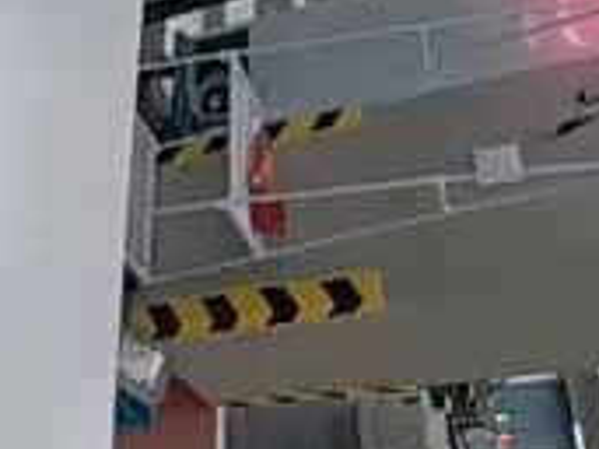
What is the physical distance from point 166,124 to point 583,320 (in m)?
1.54

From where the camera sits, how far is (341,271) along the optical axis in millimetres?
2294

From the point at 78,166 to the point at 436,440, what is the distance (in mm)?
8197

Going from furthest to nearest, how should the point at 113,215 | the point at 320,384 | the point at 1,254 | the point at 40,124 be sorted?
the point at 320,384
the point at 113,215
the point at 40,124
the point at 1,254

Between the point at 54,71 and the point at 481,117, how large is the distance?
6.846 ft

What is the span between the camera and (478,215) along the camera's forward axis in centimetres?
226.6

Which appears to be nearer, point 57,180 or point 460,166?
point 57,180

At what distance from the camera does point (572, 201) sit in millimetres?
2211

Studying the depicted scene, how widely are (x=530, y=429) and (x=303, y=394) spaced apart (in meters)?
10.06

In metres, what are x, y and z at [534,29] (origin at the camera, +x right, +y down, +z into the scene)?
(0.685, -0.574, 2.448)

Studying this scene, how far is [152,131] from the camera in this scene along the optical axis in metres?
2.77

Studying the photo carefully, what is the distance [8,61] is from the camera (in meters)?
0.43

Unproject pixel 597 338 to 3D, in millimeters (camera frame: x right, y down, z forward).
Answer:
(920, 364, 2513)

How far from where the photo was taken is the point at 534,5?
2622 millimetres

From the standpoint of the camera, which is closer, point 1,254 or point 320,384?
point 1,254

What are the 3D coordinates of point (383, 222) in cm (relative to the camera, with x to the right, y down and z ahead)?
(23.9, -0.1, 233.1)

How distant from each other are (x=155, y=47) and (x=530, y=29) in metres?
1.33

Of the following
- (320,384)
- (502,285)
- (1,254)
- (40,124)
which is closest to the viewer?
(1,254)

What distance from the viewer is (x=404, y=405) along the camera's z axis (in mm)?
6978

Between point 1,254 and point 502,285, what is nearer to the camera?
point 1,254

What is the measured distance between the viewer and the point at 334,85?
2629 mm

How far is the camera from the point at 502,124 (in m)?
2.40

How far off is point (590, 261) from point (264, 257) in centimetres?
88.0
